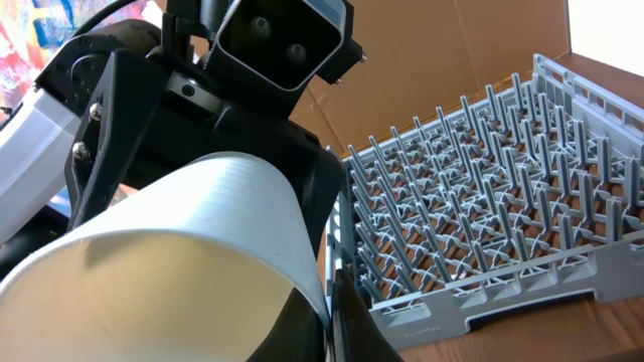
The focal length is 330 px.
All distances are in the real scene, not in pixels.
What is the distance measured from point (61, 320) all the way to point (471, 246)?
47.8cm

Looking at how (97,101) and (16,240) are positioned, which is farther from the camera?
(16,240)

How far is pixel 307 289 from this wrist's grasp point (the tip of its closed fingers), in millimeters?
21

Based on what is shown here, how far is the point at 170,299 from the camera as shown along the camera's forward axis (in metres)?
0.12

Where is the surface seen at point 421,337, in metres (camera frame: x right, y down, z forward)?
(0.138, 0.214, 0.440)

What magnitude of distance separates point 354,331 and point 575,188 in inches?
22.91

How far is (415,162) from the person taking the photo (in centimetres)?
74.2

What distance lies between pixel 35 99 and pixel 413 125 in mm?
811

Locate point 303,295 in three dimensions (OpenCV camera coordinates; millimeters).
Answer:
(-4, 28, 78)

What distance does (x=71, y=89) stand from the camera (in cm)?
20.5

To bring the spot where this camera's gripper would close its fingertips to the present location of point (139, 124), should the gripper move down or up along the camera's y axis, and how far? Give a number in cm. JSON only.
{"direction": "up", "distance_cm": 5.6}

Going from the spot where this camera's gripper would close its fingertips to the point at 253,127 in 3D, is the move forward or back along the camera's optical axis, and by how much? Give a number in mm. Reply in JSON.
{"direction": "forward", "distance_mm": 67}

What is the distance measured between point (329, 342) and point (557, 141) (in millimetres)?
675

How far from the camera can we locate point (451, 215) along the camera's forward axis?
580mm

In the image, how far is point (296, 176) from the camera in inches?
6.98

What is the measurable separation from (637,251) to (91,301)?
47.1 centimetres

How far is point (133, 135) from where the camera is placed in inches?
4.67

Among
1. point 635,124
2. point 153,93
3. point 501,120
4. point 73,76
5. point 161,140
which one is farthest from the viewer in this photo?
point 501,120

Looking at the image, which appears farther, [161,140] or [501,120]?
[501,120]

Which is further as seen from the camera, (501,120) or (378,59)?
(378,59)

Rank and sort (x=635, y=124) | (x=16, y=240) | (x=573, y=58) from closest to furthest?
(x=16, y=240) < (x=635, y=124) < (x=573, y=58)

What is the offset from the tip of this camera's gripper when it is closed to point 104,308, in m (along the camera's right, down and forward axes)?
(-0.070, 0.007, 0.011)

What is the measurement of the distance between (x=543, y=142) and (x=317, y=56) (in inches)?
22.22

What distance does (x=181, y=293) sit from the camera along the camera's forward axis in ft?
0.40

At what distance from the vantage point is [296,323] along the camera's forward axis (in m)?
0.07

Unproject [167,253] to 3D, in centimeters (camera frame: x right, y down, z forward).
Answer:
(-5.6, 2.8, 12.0)

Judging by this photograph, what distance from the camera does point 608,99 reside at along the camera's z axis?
500mm
